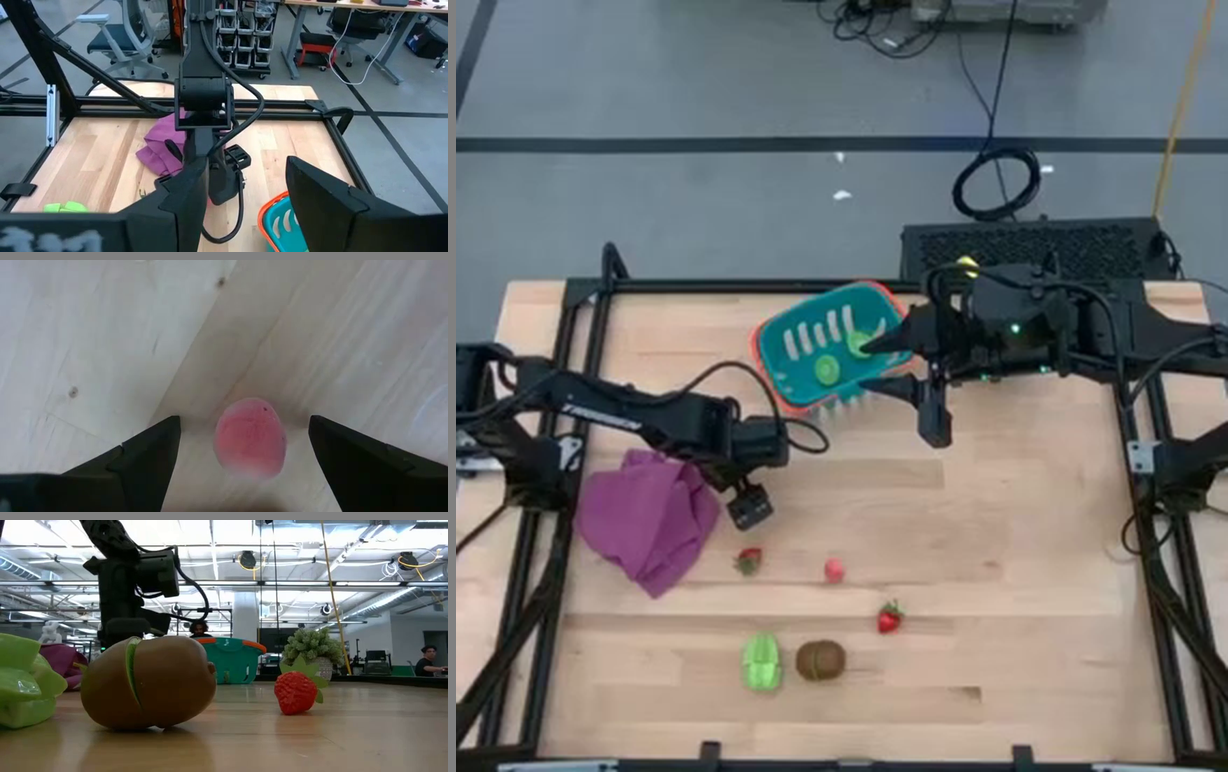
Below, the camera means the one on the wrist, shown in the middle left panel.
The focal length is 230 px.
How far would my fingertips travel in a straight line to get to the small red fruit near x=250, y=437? 0.022 metres away.
